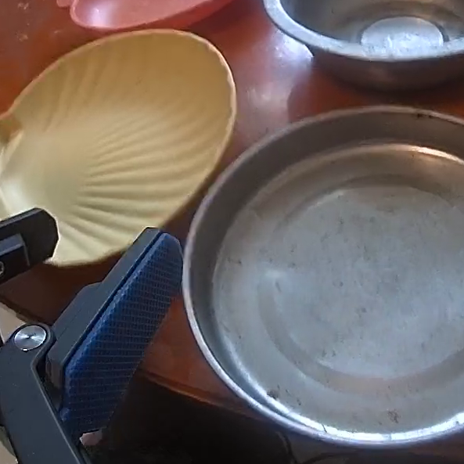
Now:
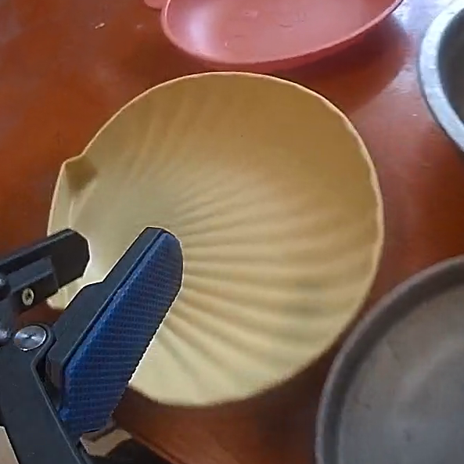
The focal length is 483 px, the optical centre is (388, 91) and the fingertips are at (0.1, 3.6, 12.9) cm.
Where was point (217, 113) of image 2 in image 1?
[117, 65]
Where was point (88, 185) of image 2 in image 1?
[15, 137]
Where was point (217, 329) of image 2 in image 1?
[120, 220]
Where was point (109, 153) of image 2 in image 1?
[31, 110]
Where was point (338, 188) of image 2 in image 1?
[212, 96]
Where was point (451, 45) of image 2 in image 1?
out of view
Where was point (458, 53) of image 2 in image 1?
out of view
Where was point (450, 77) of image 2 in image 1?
[297, 6]
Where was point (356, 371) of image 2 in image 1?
[225, 233]
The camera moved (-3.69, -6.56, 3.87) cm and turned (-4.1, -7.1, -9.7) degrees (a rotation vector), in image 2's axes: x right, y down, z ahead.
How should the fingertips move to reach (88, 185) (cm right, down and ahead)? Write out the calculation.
Same point in image 1: (15, 137)
Lens distortion: too large to triangulate
Depth ≈ 18.9 cm
Right of the camera ≈ -13.8 cm
Down from the camera ≈ 4.4 cm
Offset = (right, down, depth) − fingertips = (-13.8, 4.4, 18.9) − (0.1, 3.6, 12.9) = (-13.9, 0.8, 6.0) cm
If I closed now, would that point be between the fingertips? no
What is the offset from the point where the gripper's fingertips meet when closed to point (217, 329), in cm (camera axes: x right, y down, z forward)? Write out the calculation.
Same point in image 1: (120, 220)
Lens distortion: too large to triangulate
Depth ≈ 15.9 cm
Right of the camera ≈ -6.5 cm
Down from the camera ≈ 9.0 cm
Offset = (right, down, depth) − fingertips = (-6.5, 9.0, 15.9) − (0.1, 3.6, 12.9) = (-6.6, 5.4, 3.0) cm
If I closed now, would that point be between the fingertips? no
